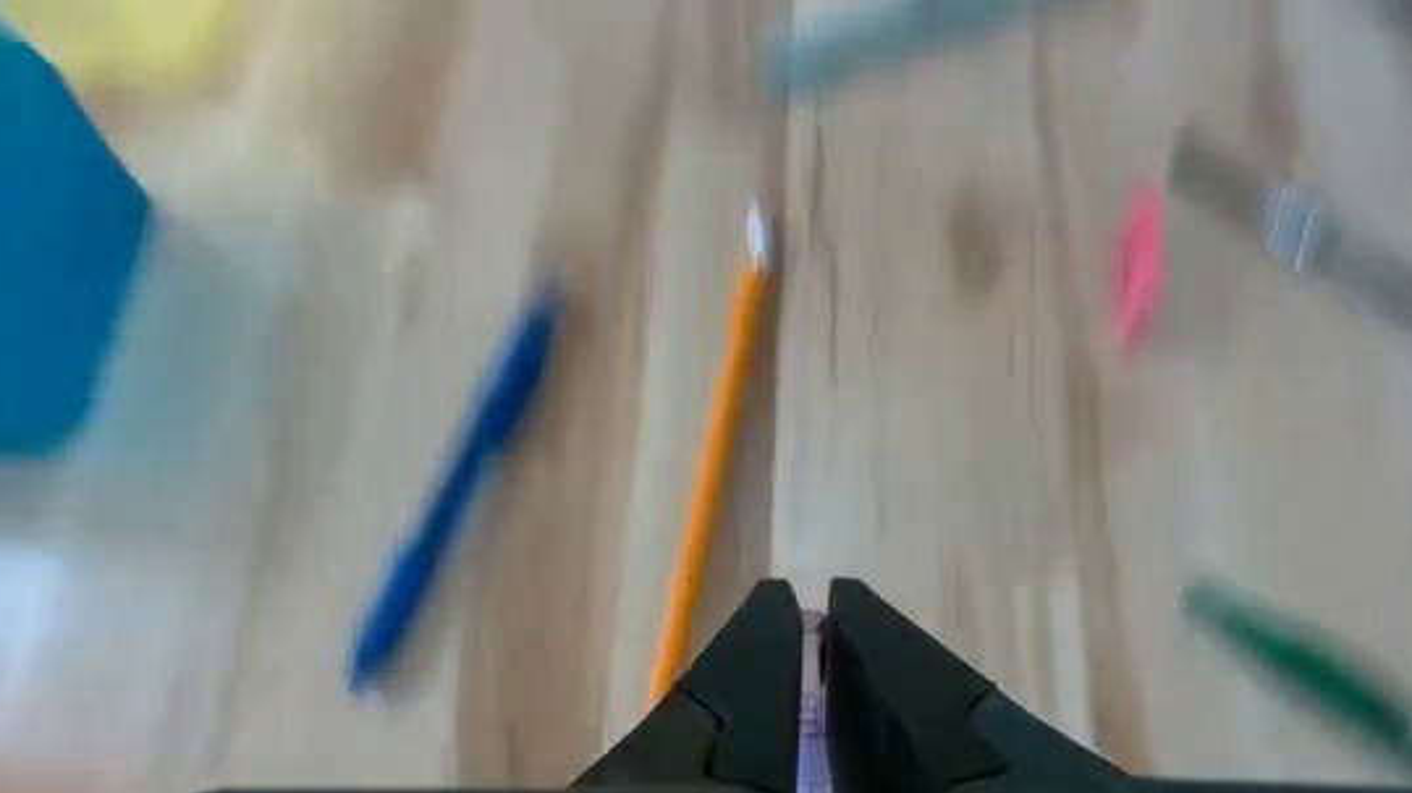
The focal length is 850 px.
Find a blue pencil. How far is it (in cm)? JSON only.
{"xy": [514, 380], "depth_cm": 27.4}
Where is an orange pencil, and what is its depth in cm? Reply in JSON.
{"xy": [753, 278], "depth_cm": 28.1}
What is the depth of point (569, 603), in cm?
25.0
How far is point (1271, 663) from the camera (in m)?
0.232
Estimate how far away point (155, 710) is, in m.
0.246
